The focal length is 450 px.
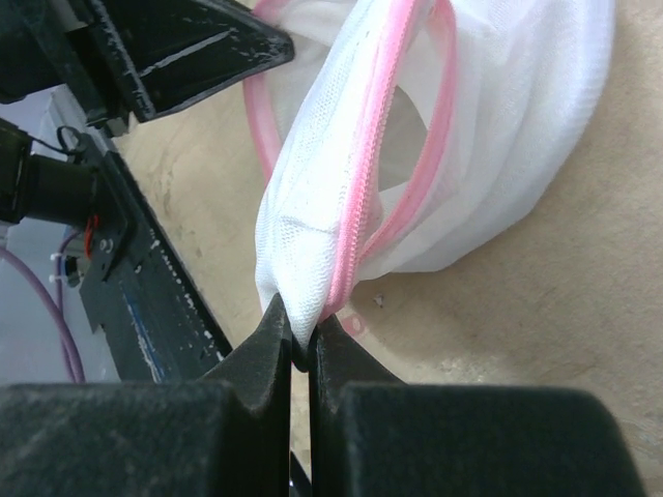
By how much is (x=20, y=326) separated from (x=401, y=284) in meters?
0.592

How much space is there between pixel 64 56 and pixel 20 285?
0.561 m

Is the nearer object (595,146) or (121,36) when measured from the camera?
(595,146)

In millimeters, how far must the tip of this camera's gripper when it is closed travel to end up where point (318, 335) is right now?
47

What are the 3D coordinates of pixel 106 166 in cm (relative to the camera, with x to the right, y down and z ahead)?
(-23.2, -8.5, 45.0)

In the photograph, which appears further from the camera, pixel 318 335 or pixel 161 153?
pixel 161 153

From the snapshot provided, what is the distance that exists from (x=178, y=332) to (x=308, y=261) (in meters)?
0.247

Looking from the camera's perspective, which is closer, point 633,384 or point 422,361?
point 633,384

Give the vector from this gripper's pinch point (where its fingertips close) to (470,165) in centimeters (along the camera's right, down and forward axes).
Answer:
(6.1, -4.8, 1.9)

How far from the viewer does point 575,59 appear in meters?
0.156

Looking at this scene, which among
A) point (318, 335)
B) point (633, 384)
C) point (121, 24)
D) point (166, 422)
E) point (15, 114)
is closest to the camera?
point (166, 422)

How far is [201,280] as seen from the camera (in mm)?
318

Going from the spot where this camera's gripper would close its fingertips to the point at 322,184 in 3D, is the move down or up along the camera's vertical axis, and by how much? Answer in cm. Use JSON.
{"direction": "up", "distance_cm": 3.2}

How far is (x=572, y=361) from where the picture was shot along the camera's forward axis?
160 mm

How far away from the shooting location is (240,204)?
0.301 m

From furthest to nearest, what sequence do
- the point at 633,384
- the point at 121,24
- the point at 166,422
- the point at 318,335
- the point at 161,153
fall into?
the point at 161,153
the point at 121,24
the point at 633,384
the point at 318,335
the point at 166,422

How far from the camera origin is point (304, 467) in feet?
0.327

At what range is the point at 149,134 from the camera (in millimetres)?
409

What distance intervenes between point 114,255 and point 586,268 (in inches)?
14.67

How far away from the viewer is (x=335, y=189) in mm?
101

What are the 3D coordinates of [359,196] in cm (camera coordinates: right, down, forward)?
(0.6, -1.1, 9.8)

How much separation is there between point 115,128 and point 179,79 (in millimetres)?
41

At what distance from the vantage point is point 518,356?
0.562 ft

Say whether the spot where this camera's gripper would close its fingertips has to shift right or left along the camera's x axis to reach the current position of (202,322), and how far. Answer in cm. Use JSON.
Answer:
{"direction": "left", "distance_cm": 7.8}

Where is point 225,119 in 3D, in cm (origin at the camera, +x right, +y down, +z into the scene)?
(-7.8, -9.5, 32.8)

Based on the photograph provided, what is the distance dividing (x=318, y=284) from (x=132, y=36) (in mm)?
165

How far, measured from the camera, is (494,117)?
0.541ft
